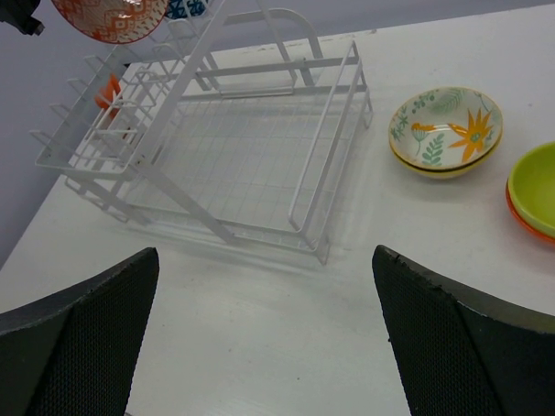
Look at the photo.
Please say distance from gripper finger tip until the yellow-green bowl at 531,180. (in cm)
Distance is 34.9 cm.
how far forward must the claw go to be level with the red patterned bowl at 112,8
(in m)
About 0.295 m along the axis.
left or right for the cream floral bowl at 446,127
Confirmed: right.
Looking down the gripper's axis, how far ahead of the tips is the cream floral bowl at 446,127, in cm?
28.6 cm.
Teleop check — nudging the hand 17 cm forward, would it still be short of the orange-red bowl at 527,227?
no
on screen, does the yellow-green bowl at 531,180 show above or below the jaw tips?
In the image, the yellow-green bowl at 531,180 is above the jaw tips.
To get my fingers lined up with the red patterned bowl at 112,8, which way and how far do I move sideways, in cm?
From here, 15.7 cm to the left.
